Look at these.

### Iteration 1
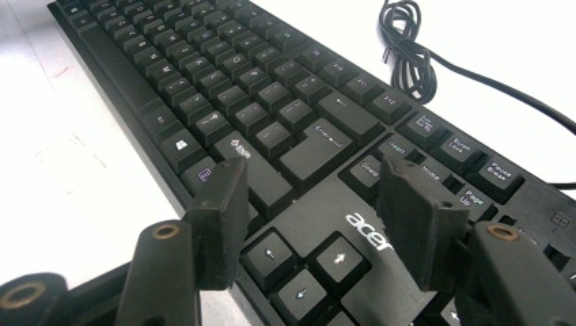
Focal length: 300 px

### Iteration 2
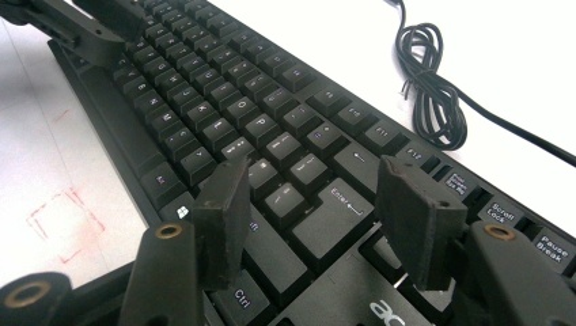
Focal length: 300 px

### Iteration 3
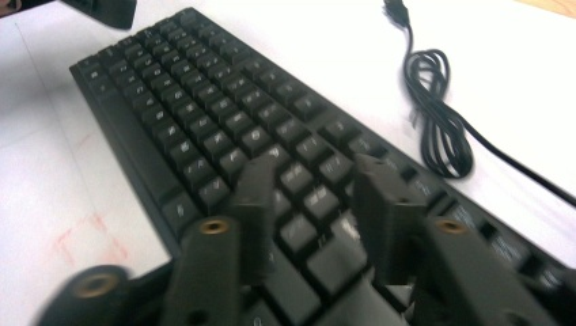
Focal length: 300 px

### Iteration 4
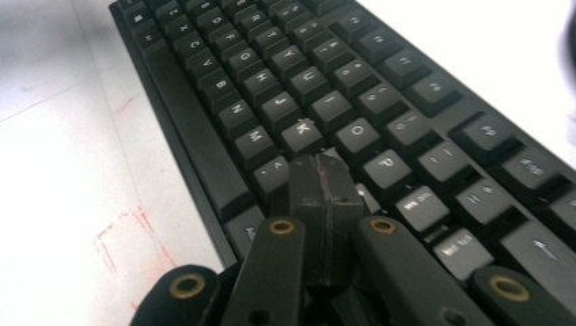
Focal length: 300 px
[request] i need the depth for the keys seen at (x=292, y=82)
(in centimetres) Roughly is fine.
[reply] 14
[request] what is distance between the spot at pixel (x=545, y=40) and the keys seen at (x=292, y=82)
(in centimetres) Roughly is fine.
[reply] 14
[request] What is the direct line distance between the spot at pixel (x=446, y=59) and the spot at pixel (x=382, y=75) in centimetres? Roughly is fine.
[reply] 5
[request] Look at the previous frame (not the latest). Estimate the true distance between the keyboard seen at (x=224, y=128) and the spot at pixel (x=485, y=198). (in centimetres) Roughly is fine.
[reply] 16
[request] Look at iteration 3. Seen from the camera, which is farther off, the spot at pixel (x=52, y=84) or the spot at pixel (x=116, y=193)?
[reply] spot at pixel (x=52, y=84)
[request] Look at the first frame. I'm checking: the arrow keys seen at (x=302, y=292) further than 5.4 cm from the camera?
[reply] Yes.
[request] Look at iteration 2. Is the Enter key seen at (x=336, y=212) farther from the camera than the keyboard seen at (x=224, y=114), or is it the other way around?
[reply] keyboard
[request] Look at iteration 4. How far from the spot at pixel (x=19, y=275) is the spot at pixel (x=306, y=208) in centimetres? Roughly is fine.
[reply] 15
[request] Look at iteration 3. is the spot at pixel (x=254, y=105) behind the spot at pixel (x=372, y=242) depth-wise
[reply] Yes.
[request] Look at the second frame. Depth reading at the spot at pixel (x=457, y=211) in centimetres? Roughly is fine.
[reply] 7
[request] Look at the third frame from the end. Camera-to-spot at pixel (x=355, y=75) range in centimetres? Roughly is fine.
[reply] 21
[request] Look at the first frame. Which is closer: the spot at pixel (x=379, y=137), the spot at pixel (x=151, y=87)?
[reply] spot at pixel (x=379, y=137)
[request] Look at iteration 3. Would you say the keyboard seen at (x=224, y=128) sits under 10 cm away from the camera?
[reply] No.
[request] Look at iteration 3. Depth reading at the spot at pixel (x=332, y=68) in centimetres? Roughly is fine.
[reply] 24
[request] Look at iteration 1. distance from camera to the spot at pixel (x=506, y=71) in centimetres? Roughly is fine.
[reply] 20
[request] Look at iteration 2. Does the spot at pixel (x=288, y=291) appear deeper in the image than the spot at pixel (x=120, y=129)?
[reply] No.
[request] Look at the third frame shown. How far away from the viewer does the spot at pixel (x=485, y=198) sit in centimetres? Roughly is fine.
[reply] 16
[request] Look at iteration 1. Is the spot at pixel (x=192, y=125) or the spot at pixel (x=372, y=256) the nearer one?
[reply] spot at pixel (x=372, y=256)
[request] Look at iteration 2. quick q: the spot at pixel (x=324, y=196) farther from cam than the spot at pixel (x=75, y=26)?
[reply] No.
